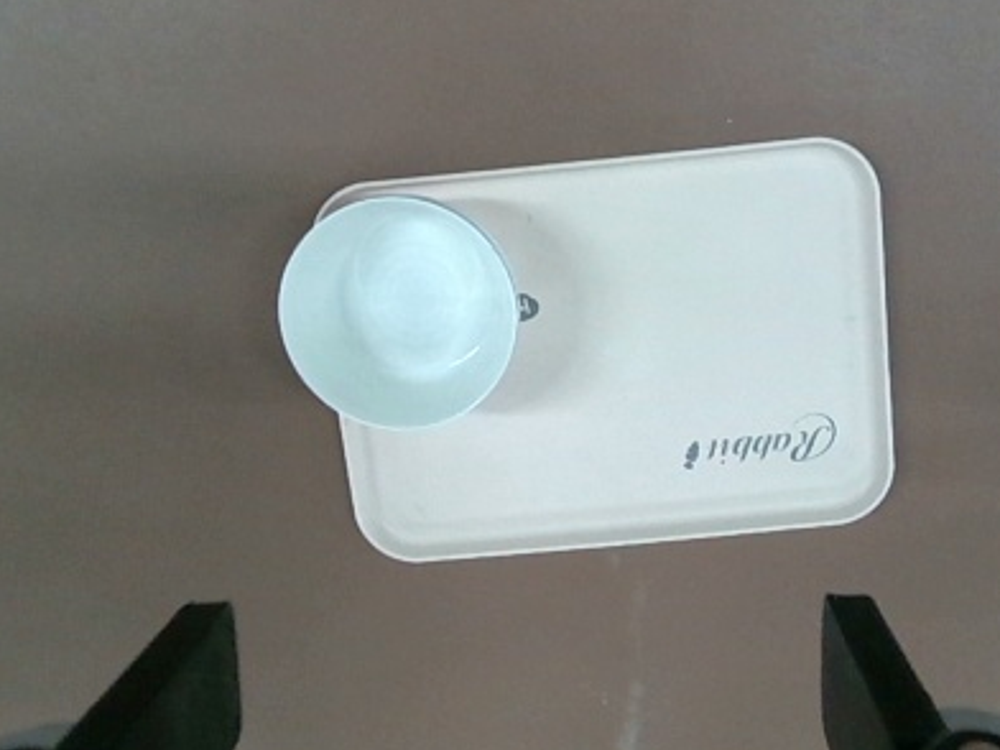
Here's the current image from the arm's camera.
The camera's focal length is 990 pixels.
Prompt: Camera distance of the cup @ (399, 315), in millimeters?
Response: 530 mm

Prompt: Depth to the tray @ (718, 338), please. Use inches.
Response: 21.5 in

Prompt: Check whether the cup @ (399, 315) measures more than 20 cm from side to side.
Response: nope

